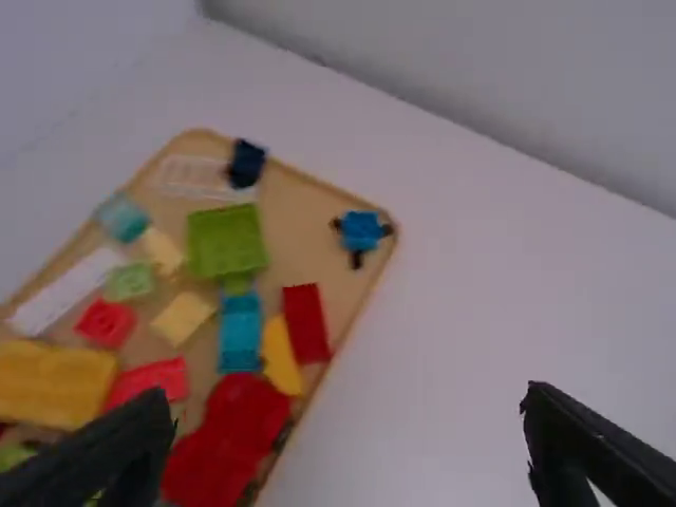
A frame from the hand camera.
(1) In the image, which direction should the red car near (228, 439) be nudged to increase its distance from the large yellow block near (53, 380), right or left?
Solution: right
(2) Swiping the large yellow block near (53, 380) away from the gripper: right or left, from the camera's view?
Solution: left
